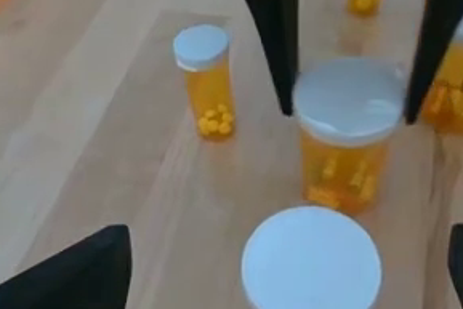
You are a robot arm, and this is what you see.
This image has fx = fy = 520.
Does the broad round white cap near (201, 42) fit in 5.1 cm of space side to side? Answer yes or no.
Yes

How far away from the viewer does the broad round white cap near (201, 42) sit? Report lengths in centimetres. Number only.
24

